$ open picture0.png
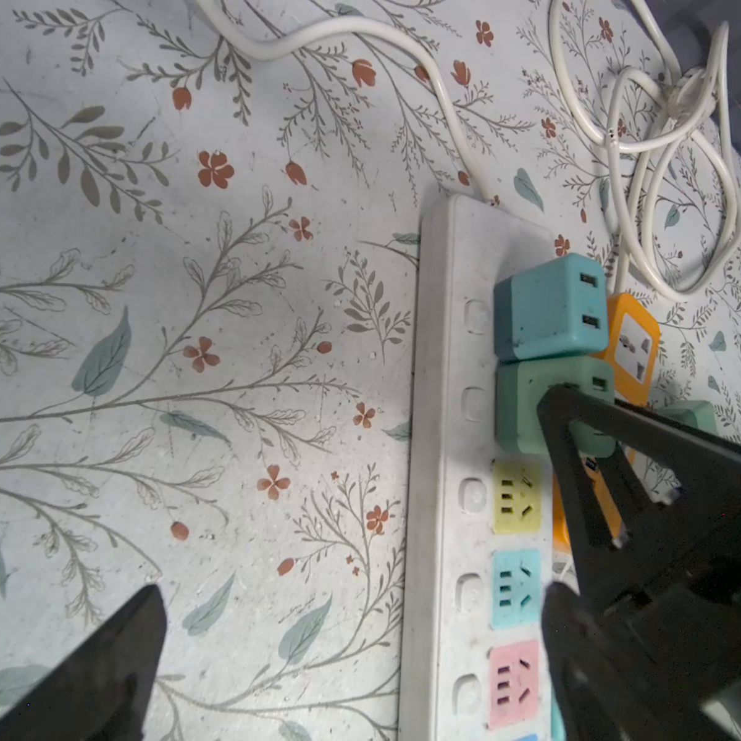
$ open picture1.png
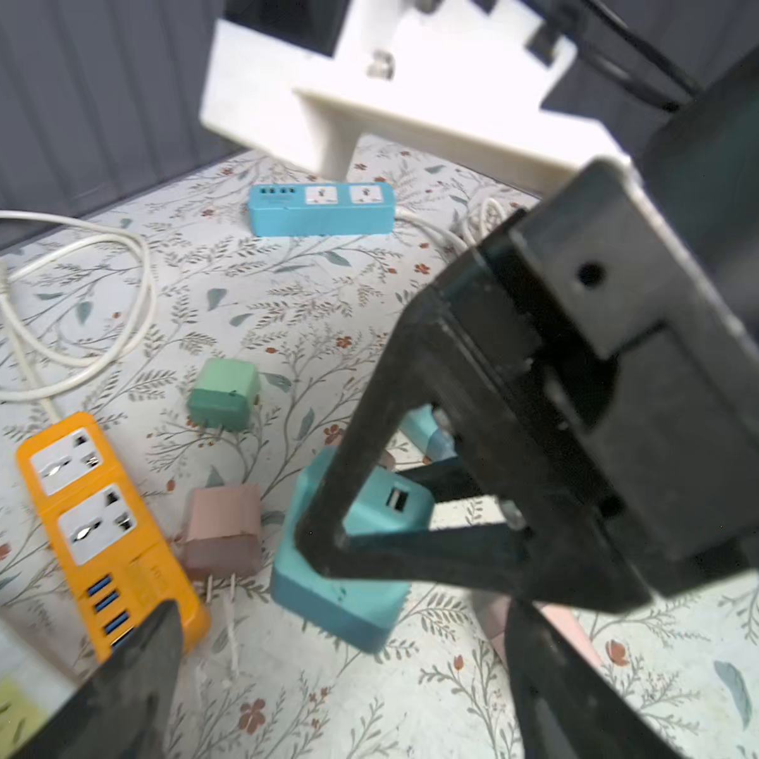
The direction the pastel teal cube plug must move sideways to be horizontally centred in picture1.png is right.
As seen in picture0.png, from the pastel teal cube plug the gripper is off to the left.
